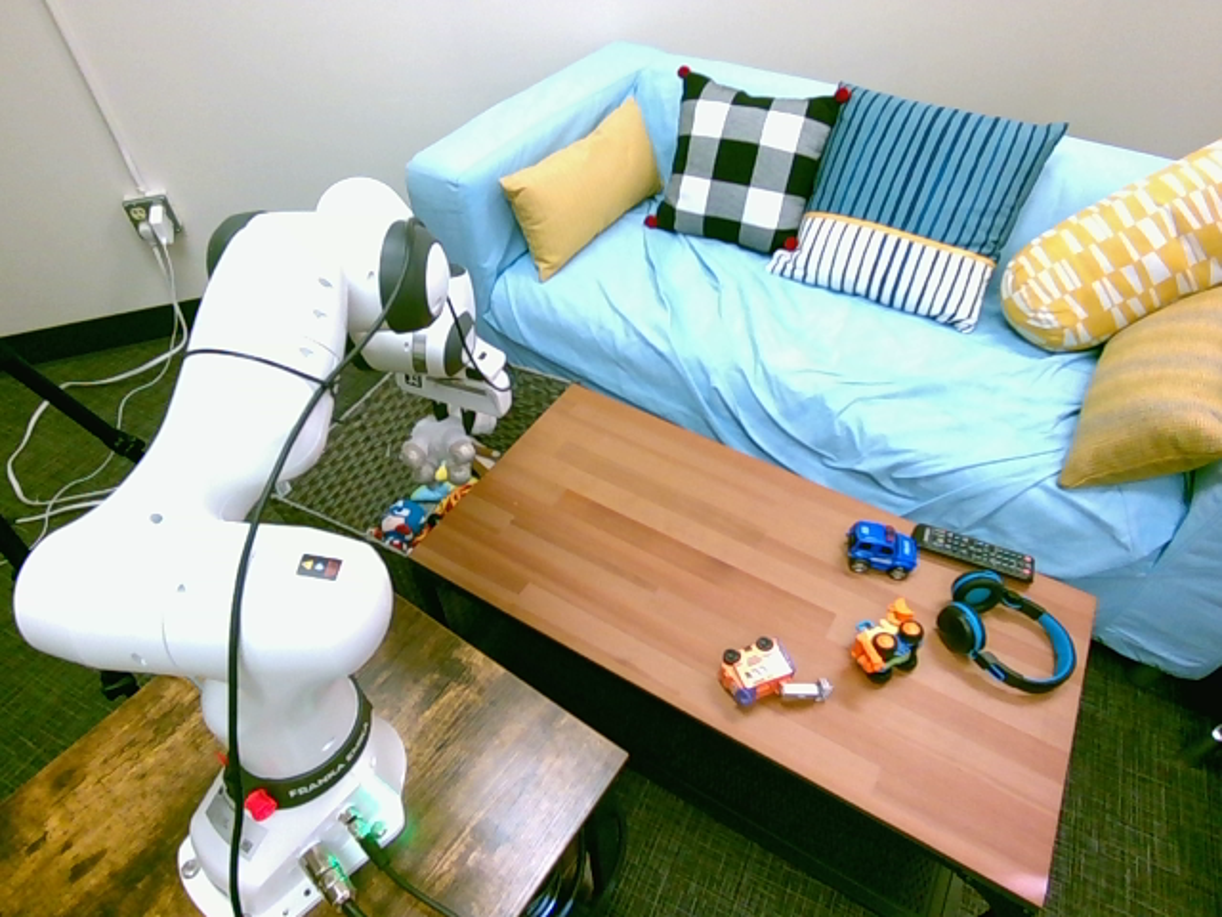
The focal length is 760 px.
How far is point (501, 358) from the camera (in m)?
1.22
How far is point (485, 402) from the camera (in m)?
1.27
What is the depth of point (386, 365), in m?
1.08
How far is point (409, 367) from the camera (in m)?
1.09
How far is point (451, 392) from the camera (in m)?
1.28
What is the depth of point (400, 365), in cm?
108.4
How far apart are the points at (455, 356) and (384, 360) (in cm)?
10.0
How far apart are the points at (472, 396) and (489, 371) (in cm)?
8.6
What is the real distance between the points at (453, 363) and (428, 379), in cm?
20.7
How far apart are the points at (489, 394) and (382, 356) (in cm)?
22.1
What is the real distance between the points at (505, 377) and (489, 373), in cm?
4.6
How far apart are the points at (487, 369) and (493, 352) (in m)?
0.04
